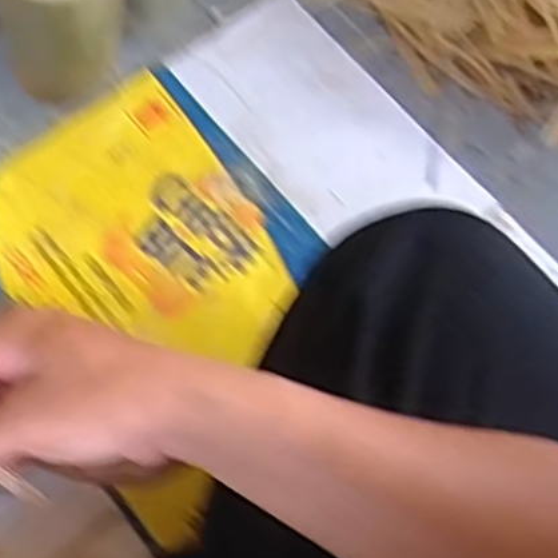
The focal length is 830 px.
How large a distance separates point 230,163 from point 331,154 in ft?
0.282

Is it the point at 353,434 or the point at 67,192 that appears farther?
the point at 67,192

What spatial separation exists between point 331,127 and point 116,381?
1.330 ft

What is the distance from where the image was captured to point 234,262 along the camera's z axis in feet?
2.219

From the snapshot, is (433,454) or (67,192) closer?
(433,454)

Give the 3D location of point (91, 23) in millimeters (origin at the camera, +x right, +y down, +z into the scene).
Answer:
(-136, -185, 583)

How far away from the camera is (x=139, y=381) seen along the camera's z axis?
38.1 cm

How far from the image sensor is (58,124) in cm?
69.1

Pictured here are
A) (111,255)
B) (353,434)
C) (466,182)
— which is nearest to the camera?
(353,434)

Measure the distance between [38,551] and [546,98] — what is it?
55.9 centimetres

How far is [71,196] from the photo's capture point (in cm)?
66.8

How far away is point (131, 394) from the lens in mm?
377

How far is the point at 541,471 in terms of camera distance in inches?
16.10

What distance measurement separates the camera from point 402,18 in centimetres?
77.3

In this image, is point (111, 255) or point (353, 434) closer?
point (353, 434)

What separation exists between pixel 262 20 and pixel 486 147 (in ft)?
0.747

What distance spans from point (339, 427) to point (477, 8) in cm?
48.8

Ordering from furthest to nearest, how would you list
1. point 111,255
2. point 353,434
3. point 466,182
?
point 466,182, point 111,255, point 353,434

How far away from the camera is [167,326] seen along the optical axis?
64.8 centimetres

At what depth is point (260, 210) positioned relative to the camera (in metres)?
0.697

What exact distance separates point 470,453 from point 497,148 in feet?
1.355

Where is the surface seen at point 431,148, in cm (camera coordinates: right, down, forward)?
(12.8, -11.3, 74.3)

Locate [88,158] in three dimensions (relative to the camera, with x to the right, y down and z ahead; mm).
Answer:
(-160, -102, 683)
